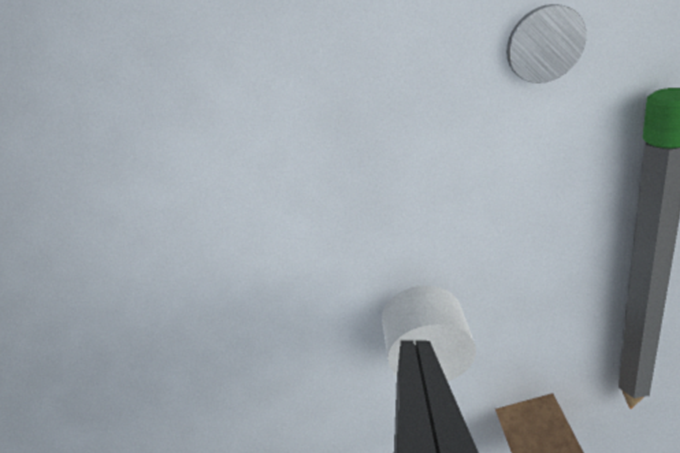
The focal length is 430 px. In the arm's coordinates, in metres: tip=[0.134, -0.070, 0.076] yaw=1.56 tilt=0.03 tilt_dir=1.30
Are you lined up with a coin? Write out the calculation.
Coin: at (546, 43)
Where the gripper would land: (394, 274)
Offset right in the image ~ 0.031 m
Offset up in the image ~ 0.073 m
Image right, in the arm's axes = (cos(yaw), sin(yaw)) = (cos(1.56), sin(1.56)) = (0.011, 1.000)
Image up, in the arm's axes = (-sin(yaw), cos(yaw)) = (-1.000, 0.011)
Move = offset right * image right + offset up * image up = 0.031 * (0.011, 1.000) + 0.073 * (-1.000, 0.011) = (-0.073, 0.032) m
Goal = tip + move = (0.134, -0.070) + (-0.073, 0.032) = (0.061, -0.038) m
Distance to move = sqrt((-0.073)**2 + 0.032**2) = 0.080 m
Lined up (within 0.02 m)? 0.080 >= 0.02, so no
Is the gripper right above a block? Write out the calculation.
Block: at (545, 448)
Where the gripper would land: (394, 274)
Offset right in the image ~ 0.058 m
Offset up in the image ~ -0.067 m
Image right, in the arm's axes = (cos(yaw), sin(yaw)) = (cos(1.56), sin(1.56)) = (0.011, 1.000)
Image up, in the arm's axes = (-sin(yaw), cos(yaw)) = (-1.000, 0.011)
Move = offset right * image right + offset up * image up = 0.058 * (0.011, 1.000) + (-0.067) * (-1.000, 0.011) = (0.068, 0.057) m
Goal = tip + move = (0.134, -0.070) + (0.068, 0.057) = (0.202, -0.013) m
Distance to move = sqrt(0.068**2 + 0.057**2) = 0.089 m
Lined up (within 0.02 m)? 0.089 >= 0.02, so no
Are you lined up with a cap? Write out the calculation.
Cap: at (431, 323)
Where the gripper would land: (394, 274)
Offset right in the image ~ 0.009 m
Offset up in the image ~ -0.005 m
Image right, in the arm's axes = (cos(yaw), sin(yaw)) = (cos(1.56), sin(1.56)) = (0.011, 1.000)
Image up, in the arm's axes = (-sin(yaw), cos(yaw)) = (-1.000, 0.011)
Move = offset right * image right + offset up * image up = 0.009 * (0.011, 1.000) + (-0.005) * (-1.000, 0.011) = (0.005, 0.009) m
Goal = tip + move = (0.134, -0.070) + (0.005, 0.009) = (0.139, -0.061) m
Distance to move = sqrt(0.005**2 + 0.009**2) = 0.010 m
Lined up (within 0.02 m)? 0.010 < 0.02, so yes
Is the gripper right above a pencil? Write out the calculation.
Pencil: at (656, 231)
Where the gripper would land: (394, 274)
Offset right in the image ~ 0.072 m
Offset up in the image ~ 0.023 m
Image right, in the arm's axes = (cos(yaw), sin(yaw)) = (cos(1.56), sin(1.56)) = (0.011, 1.000)
Image up, in the arm's axes = (-sin(yaw), cos(yaw)) = (-1.000, 0.011)
Move = offset right * image right + offset up * image up = 0.072 * (0.011, 1.000) + 0.023 * (-1.000, 0.011) = (-0.022, 0.072) m
Goal = tip + move = (0.134, -0.070) + (-0.022, 0.072) = (0.112, 0.002) m
Distance to move = sqrt((-0.022)**2 + 0.072**2) = 0.075 m
Lined up (within 0.02 m)? 0.075 >= 0.02, so no
